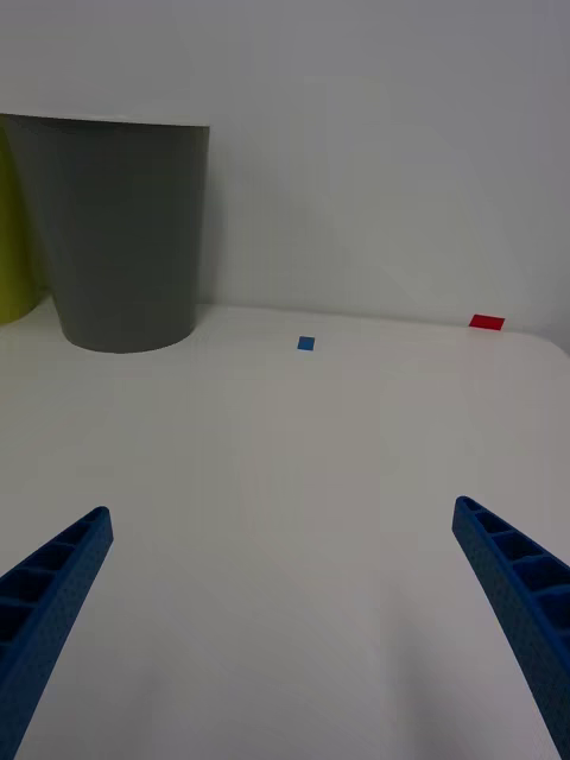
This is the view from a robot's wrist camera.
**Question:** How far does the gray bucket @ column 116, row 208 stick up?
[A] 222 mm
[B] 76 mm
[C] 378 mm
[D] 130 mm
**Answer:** [A]

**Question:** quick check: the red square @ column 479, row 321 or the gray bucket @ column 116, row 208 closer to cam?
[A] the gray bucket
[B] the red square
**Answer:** [A]

